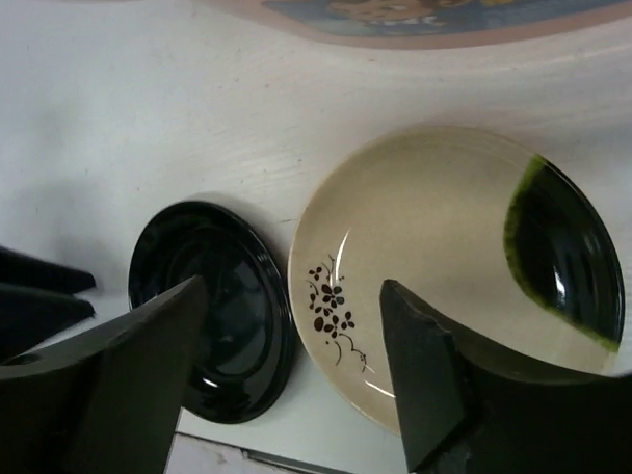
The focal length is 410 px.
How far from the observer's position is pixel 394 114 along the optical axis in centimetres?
20.0

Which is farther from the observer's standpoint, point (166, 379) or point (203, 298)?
point (203, 298)

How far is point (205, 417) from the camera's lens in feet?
0.909

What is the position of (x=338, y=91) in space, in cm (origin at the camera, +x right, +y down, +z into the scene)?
(1.2, -7.6, 21.4)

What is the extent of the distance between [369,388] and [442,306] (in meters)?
0.060

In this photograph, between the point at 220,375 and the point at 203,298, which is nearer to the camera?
the point at 203,298

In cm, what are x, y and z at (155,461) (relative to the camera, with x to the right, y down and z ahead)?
(-3.9, 5.5, 9.7)

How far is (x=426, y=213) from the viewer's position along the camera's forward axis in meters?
0.197

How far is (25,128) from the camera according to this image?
15.21 inches

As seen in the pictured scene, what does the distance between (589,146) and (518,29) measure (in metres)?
0.056

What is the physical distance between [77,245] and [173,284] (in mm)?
138

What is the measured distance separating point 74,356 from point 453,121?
173mm

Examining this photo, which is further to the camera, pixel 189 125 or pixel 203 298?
pixel 189 125

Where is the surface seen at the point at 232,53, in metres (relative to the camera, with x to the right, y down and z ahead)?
(-0.051, -0.112, 0.247)

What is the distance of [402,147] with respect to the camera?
0.192 metres

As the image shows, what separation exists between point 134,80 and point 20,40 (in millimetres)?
170

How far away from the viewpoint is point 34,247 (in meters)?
0.408

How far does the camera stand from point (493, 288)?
0.604ft

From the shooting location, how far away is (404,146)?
19.1cm

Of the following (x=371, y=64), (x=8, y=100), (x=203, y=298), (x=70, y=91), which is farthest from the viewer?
(x=8, y=100)

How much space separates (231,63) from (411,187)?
13.7 centimetres

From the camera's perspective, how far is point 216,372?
276mm

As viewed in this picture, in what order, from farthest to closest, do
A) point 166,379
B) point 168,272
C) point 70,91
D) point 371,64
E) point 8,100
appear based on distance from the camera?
1. point 8,100
2. point 70,91
3. point 168,272
4. point 371,64
5. point 166,379
